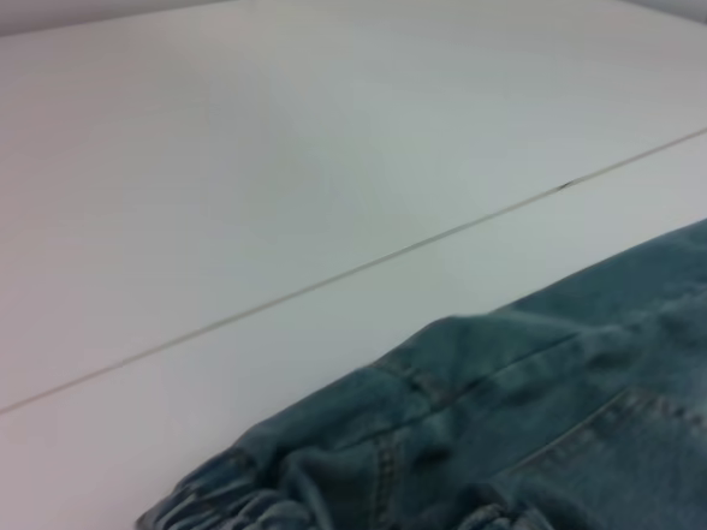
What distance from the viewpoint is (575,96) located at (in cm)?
68.2

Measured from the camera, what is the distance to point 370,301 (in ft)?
1.367

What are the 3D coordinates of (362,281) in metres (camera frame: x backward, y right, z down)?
(-0.432, 0.005, 0.010)

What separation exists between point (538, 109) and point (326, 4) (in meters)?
0.391

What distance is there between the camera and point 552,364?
1.138 feet

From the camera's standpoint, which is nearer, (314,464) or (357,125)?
(314,464)

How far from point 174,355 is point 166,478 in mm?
80

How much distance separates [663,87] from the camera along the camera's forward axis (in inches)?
27.86

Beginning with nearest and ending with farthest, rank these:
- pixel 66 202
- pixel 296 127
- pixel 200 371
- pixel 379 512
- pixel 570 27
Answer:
1. pixel 379 512
2. pixel 200 371
3. pixel 66 202
4. pixel 296 127
5. pixel 570 27

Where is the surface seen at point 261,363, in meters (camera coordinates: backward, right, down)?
(-0.372, -0.047, 0.050)

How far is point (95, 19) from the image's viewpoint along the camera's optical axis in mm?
841

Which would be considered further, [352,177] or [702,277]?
[352,177]

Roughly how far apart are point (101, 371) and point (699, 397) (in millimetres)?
286

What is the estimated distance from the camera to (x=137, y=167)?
55.1cm

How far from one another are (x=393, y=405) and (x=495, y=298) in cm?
13.2

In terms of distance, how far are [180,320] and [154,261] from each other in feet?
0.206

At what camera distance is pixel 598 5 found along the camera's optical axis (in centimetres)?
94.1

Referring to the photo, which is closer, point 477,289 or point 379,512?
point 379,512

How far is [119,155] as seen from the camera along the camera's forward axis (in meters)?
0.566

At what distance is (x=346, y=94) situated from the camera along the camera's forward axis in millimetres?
681

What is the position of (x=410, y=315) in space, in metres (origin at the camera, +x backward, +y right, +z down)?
(-0.406, 0.032, 0.028)

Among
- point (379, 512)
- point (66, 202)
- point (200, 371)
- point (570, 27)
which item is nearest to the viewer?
point (379, 512)

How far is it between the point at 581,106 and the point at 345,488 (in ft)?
1.601
